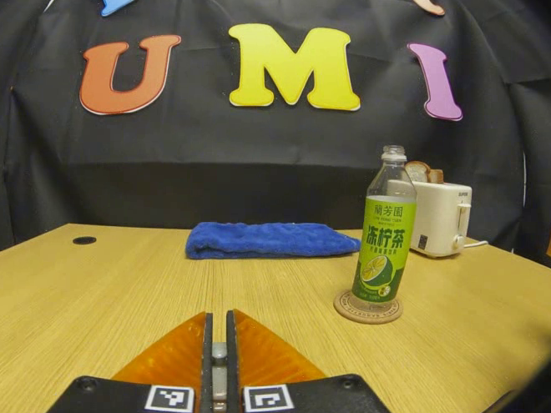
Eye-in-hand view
Input: Which lies at the greater depth: the surface at (316, 295) or the surface at (195, 192)?
Output: the surface at (195, 192)
Input: Tell me how far into the scene the surface at (318, 97) sits, measured from the camera. No need to be exact.
Output: 60 centimetres
Input: What is the distance between the camera and the surface at (168, 113)? No need to be exact.
Output: 57 centimetres
Input: The surface at (118, 314) and the surface at (369, 60): which one is nearer to the camera?
Output: the surface at (118, 314)
Input: What is the depth value of the surface at (210, 287)? No need to be exact.
Output: 32 centimetres
Input: From the surface at (316, 295), how far is the surface at (210, 287)? No need to be exact.
Output: 14 centimetres
